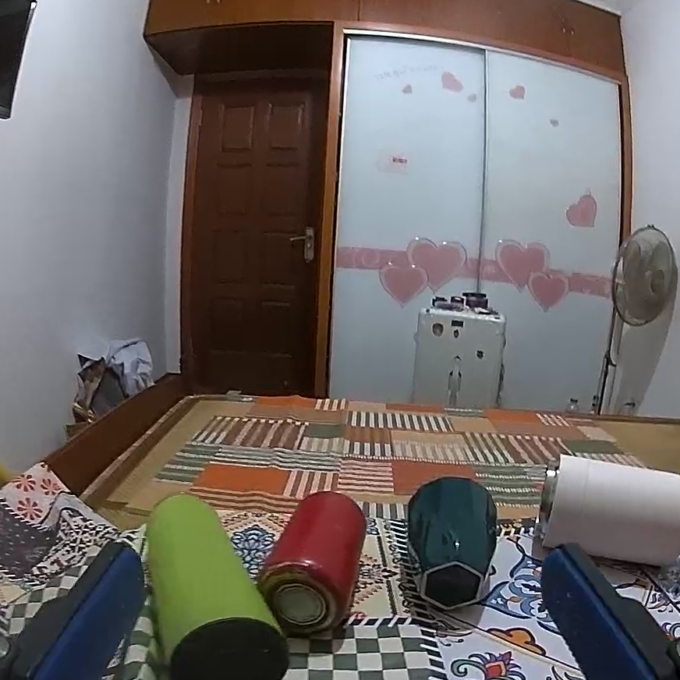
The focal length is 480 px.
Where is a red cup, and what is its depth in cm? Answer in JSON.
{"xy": [314, 567], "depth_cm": 27.2}
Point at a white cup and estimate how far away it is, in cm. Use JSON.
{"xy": [623, 516], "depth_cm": 33.4}
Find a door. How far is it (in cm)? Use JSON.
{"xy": [257, 235], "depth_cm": 269.9}
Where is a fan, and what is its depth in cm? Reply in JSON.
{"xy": [642, 273], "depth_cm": 160.5}
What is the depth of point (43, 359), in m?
1.53
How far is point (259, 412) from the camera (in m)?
1.34
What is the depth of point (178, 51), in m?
2.01
